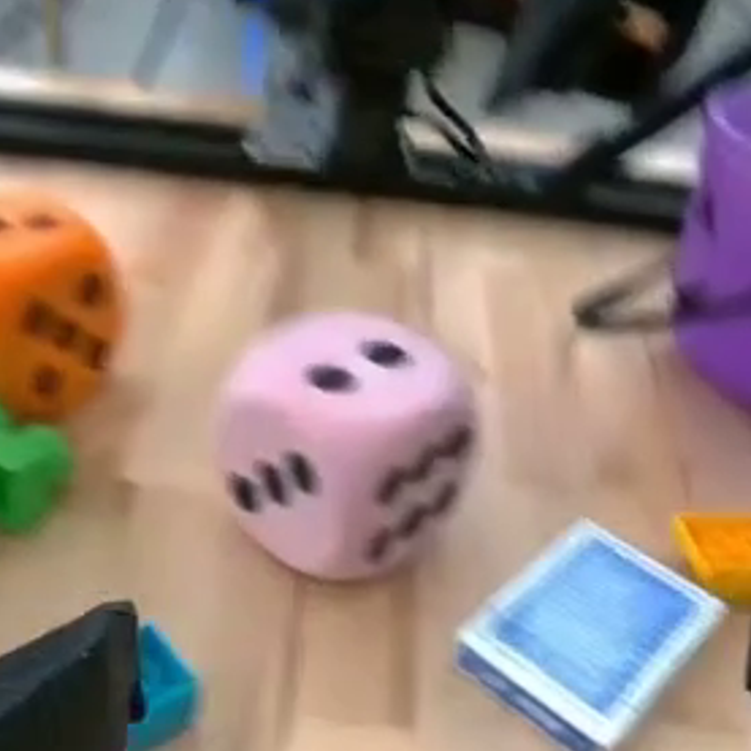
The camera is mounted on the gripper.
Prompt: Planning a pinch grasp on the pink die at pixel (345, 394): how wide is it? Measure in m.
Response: 0.098 m

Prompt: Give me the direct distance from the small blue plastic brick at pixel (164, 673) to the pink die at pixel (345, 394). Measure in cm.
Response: Looks like 11.4 cm.

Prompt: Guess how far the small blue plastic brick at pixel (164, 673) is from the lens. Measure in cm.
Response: Around 28.9 cm.

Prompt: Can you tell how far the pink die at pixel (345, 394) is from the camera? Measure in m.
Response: Roughly 0.315 m from the viewpoint.

